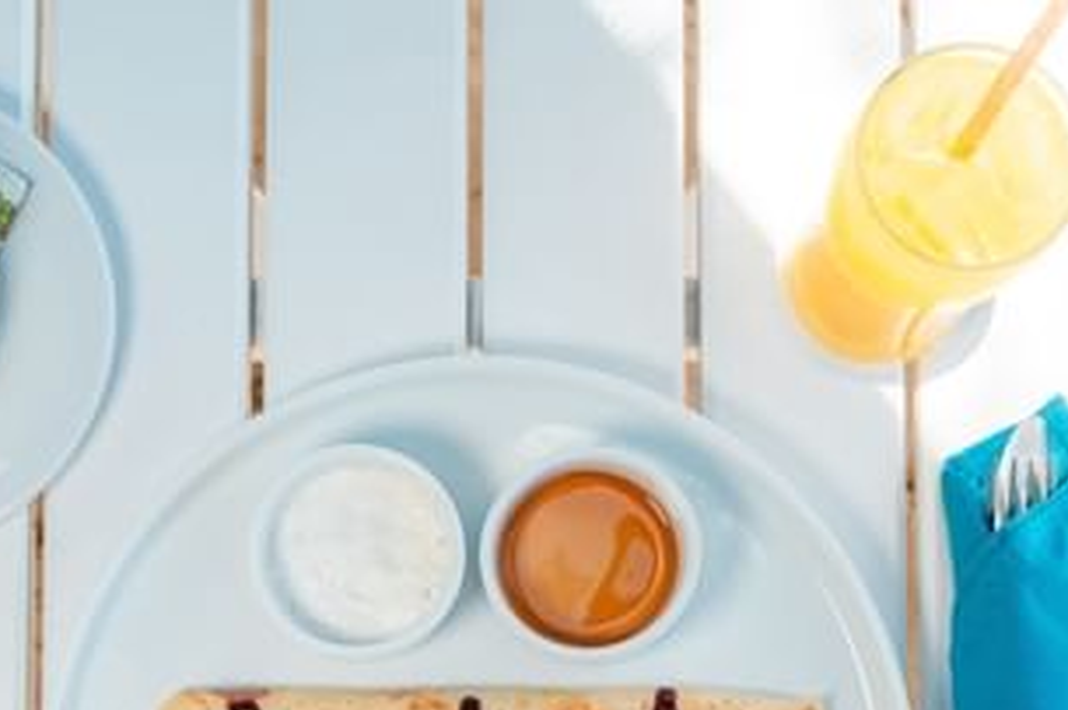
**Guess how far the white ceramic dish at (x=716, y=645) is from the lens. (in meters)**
0.835

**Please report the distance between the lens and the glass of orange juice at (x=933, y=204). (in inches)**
31.4

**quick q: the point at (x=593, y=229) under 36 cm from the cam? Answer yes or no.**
no

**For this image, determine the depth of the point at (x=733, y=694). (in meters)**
0.832

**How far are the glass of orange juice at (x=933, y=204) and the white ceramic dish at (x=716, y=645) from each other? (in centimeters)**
15.7

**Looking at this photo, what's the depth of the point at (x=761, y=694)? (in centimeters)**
83.2

